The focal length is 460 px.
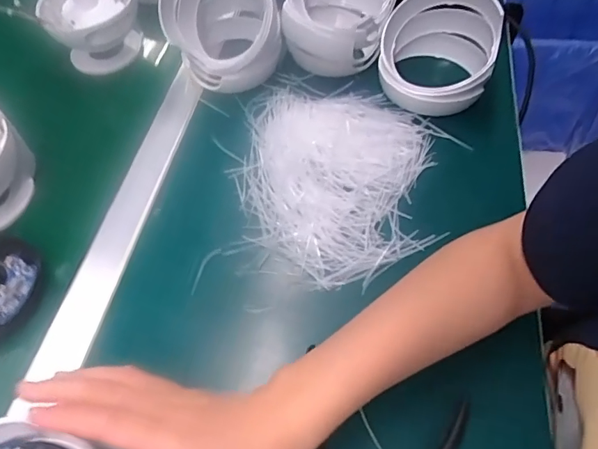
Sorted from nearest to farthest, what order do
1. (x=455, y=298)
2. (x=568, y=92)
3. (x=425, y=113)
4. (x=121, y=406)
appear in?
(x=121, y=406) → (x=455, y=298) → (x=425, y=113) → (x=568, y=92)

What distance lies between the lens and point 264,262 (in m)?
0.412

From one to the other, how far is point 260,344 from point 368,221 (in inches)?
5.88

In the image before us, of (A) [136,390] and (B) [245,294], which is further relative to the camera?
(B) [245,294]

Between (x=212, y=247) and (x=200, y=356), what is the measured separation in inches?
3.98

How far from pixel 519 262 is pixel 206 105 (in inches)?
14.33

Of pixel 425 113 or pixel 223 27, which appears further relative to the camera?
pixel 223 27

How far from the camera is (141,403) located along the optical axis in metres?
0.244

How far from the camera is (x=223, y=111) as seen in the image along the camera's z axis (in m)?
0.520

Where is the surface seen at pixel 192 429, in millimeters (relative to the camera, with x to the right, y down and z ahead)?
(-55, 105, 235)

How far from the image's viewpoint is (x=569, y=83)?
33.56 inches

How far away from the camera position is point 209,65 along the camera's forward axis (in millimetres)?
523

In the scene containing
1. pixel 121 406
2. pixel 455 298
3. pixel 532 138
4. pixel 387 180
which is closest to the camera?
pixel 121 406

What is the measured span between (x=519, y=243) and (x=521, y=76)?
1.407 feet

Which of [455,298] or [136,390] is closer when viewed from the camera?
[136,390]

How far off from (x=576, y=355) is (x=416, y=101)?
301 mm

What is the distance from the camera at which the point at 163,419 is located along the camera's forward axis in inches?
9.30

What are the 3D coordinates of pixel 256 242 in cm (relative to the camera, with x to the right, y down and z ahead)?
(-4.0, 1.7, 42.3)

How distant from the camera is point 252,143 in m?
0.488

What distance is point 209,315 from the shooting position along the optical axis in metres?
0.383

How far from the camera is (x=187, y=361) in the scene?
360mm

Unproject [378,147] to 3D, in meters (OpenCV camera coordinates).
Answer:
(0.079, -0.077, 0.472)

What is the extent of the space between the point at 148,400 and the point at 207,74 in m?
0.392
